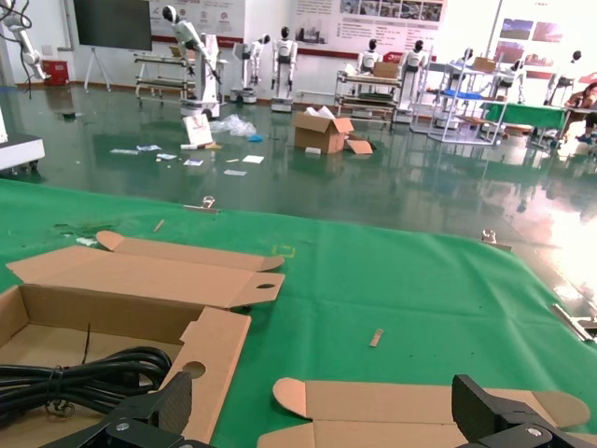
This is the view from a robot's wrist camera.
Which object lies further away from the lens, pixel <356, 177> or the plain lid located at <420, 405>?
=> Pixel <356, 177>.
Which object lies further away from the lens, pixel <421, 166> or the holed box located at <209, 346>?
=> Pixel <421, 166>.
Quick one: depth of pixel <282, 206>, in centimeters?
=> 295.2 centimeters.
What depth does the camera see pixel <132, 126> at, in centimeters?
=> 472.8 centimeters.
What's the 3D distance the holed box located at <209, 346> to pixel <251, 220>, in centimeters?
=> 41.8 centimeters.
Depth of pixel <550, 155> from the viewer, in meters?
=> 5.128 meters.
